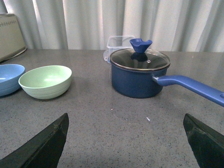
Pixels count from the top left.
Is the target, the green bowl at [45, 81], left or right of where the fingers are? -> left
